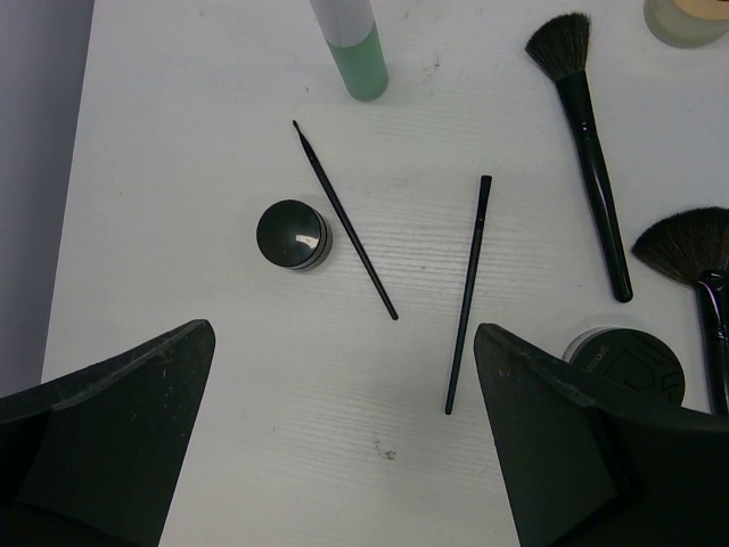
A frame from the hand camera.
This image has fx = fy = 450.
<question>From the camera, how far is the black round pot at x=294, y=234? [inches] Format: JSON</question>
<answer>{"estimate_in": 11.5}</answer>
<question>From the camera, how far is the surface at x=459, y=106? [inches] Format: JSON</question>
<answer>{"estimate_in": 12.1}</answer>
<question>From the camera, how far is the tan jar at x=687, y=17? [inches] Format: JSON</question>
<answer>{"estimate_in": 10.4}</answer>
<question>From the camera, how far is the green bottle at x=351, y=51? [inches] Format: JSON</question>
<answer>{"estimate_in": 10.1}</answer>
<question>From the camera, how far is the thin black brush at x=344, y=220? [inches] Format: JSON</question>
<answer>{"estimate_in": 12.4}</answer>
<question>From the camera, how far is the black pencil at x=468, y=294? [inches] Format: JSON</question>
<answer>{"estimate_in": 11.7}</answer>
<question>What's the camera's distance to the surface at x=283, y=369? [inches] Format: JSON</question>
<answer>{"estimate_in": 12.6}</answer>
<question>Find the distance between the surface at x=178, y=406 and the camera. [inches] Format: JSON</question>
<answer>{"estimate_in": 4.9}</answer>
